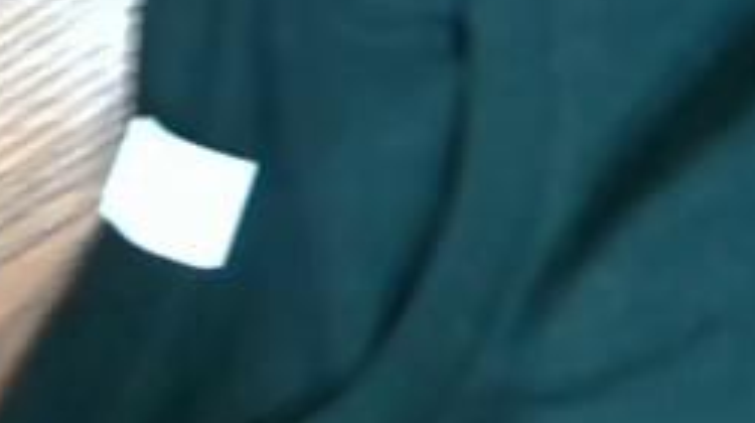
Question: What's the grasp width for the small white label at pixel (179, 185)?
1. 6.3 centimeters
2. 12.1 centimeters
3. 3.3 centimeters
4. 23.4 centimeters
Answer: 3

